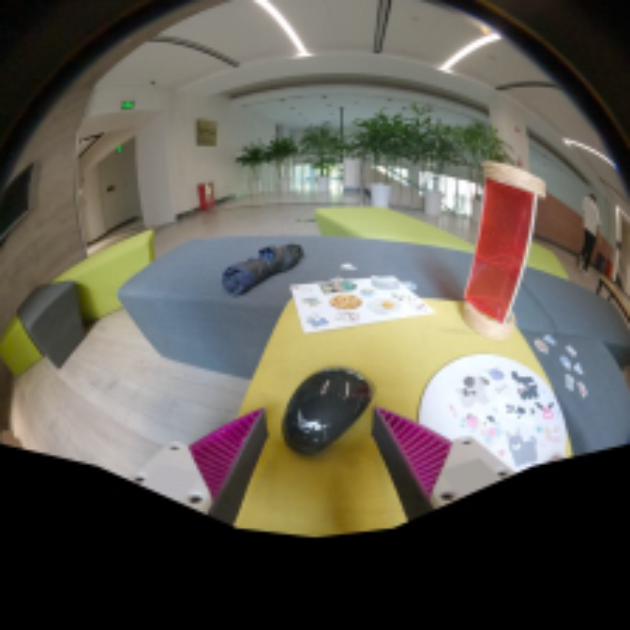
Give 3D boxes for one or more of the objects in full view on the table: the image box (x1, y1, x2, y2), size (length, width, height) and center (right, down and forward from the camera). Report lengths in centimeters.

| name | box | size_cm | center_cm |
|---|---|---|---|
| black computer mouse | [284, 368, 374, 456] | [8.8, 5.5, 3.3] | [0.9, 8.7, 20.8] |

